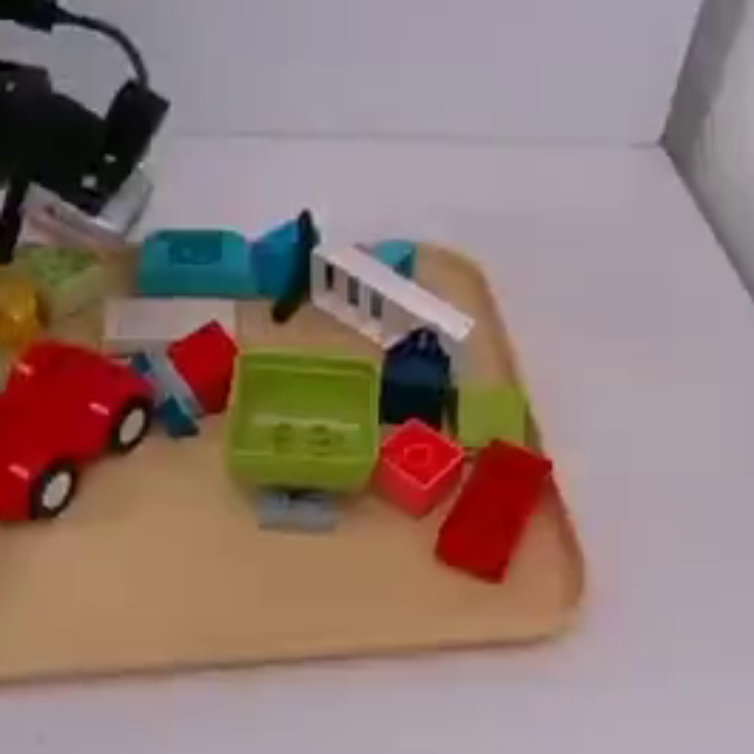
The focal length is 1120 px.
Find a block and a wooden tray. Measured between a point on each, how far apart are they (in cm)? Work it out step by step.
Block: pixel (419, 459), depth: about 50.8 cm
Wooden tray: pixel (157, 573), depth: about 46.5 cm
Difference in the image plane: about 11.8 cm
Depth difference = 50.8 - 46.5 = 4.3 cm
Distance = sqrt(difference in the image plane^2 + depth difference^2) = sqrt(11.8^2 + 4.3^2) = 12.6 cm
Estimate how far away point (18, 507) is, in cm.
45.8
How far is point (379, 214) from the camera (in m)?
0.68
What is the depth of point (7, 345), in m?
0.53
